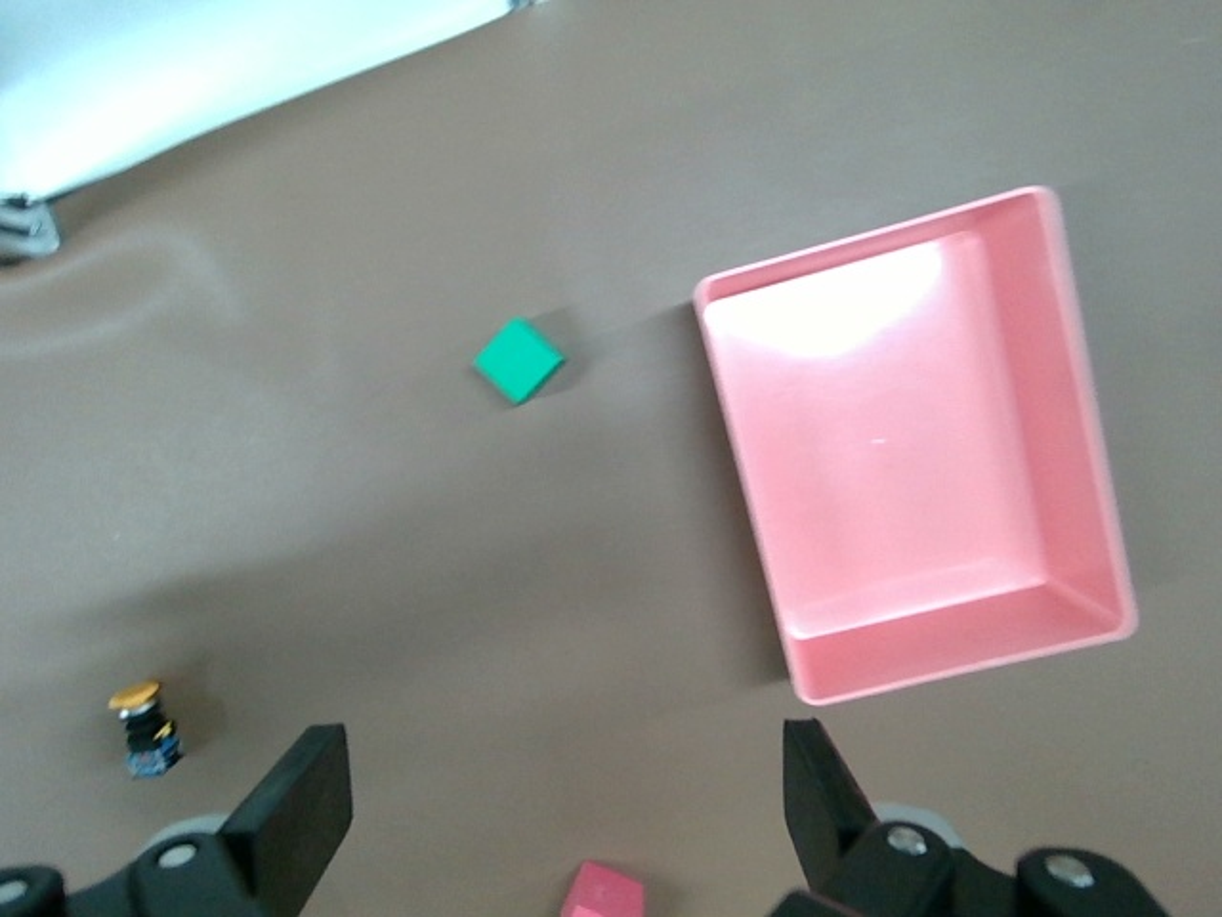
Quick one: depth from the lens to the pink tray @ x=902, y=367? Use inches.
23.6 inches
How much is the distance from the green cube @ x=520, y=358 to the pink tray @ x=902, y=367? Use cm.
30.8 centimeters
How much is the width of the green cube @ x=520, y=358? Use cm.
5.2 centimeters
